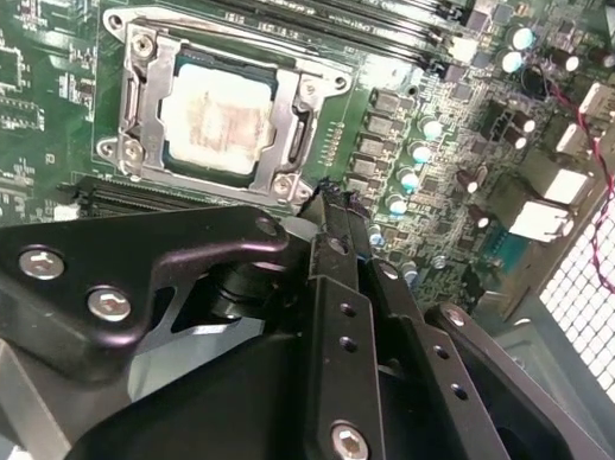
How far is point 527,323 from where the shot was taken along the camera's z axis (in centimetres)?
22.6

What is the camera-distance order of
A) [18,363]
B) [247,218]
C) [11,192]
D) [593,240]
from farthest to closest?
[11,192]
[593,240]
[247,218]
[18,363]

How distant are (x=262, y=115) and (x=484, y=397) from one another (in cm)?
14.4

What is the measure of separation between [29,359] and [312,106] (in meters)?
0.162

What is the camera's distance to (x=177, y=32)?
7.37 inches

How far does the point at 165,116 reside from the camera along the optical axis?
201 mm

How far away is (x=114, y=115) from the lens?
206 mm

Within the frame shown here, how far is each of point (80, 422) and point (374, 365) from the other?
4.6cm

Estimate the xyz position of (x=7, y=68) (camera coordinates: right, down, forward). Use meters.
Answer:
(-0.125, -0.067, 0.193)

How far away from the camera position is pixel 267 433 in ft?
0.218

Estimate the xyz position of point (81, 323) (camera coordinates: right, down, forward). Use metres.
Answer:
(-0.031, 0.013, 0.063)

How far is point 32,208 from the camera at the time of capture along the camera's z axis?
22.8 cm

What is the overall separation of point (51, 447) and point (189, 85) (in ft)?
0.523

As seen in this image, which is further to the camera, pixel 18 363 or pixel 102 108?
pixel 102 108

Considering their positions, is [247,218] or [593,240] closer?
[247,218]

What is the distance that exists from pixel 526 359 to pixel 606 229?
64 millimetres

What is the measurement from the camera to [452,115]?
0.213 metres

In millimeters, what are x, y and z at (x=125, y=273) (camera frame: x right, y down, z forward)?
(-29, 7, 75)

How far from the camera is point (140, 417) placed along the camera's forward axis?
2.37 inches

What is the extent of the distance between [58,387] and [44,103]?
176mm

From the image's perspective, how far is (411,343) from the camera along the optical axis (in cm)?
9.4

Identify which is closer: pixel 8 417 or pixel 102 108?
pixel 8 417

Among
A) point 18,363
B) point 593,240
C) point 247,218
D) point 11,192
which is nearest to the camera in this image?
point 18,363
